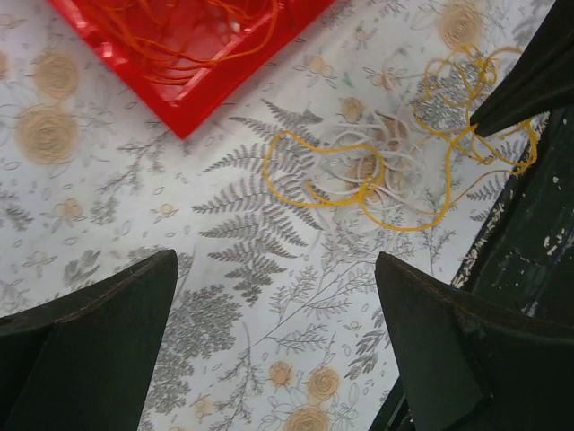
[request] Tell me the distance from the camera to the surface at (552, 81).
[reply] 14.7 centimeters.
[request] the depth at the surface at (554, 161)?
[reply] 31.9 centimeters.
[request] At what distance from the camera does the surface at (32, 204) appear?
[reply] 24.2 centimeters.
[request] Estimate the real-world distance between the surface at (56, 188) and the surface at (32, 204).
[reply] 2.0 centimeters.
